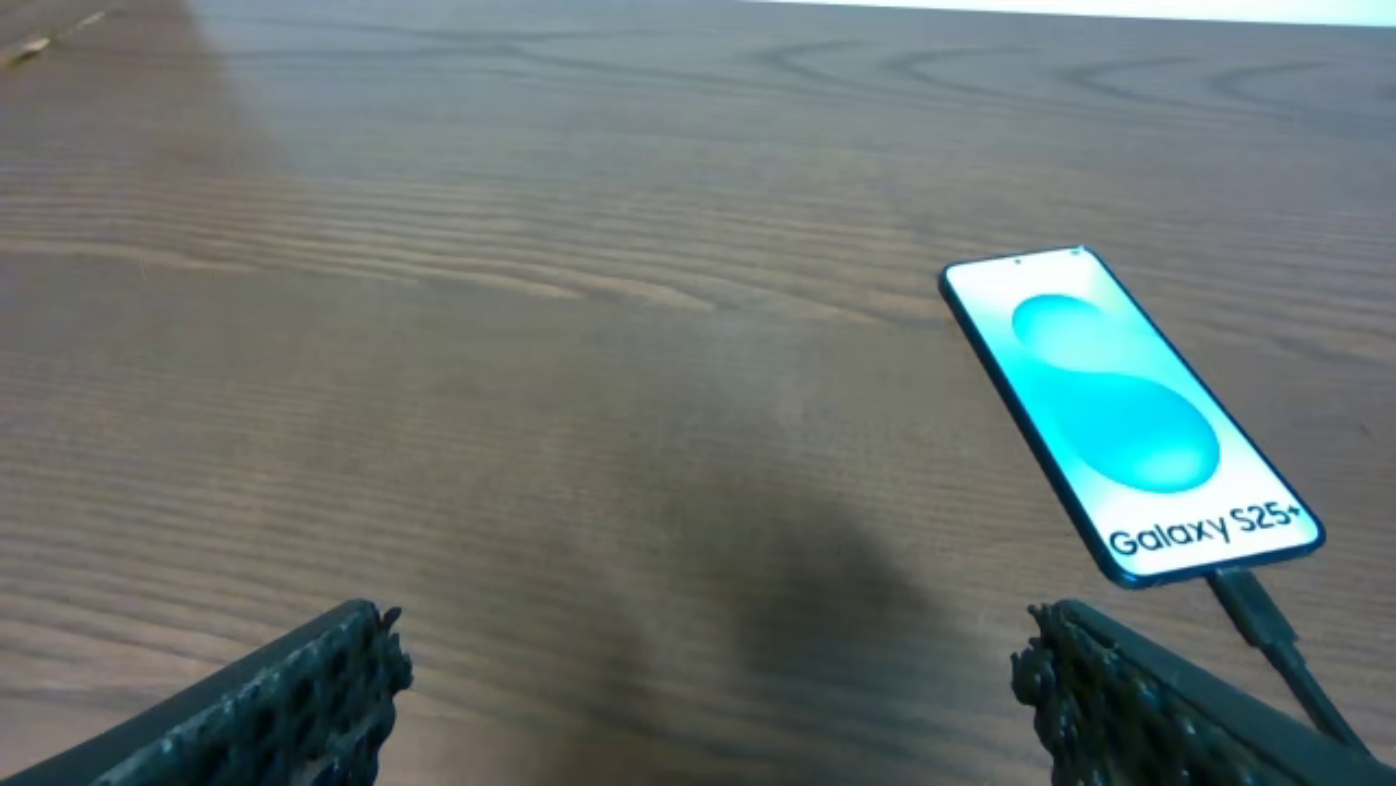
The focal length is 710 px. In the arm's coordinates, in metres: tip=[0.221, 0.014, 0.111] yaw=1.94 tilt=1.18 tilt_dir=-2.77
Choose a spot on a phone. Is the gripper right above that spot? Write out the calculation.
Phone: at (1185, 509)
Spot straight below the gripper: below the picture
Error right in the picture ≈ 0.163 m
Error up in the picture ≈ 0.090 m
Picture right, in the arm's axes = (cos(yaw), sin(yaw)) = (cos(1.94), sin(1.94)) = (-0.361, 0.933)
Picture up, in the arm's axes = (-sin(yaw), cos(yaw)) = (-0.933, -0.361)
Move = error right * picture right + error up * picture up = 0.163 * (-0.361, 0.933) + 0.090 * (-0.933, -0.361) = (-0.143, 0.120) m
Goal = tip + move = (0.221, 0.014) + (-0.143, 0.120) = (0.078, 0.134) m
Length of the move = sqrt((-0.143)^2 + 0.120^2) = 0.187 m
Lined up (within 0.02 m)? 0.187 >= 0.02, so no
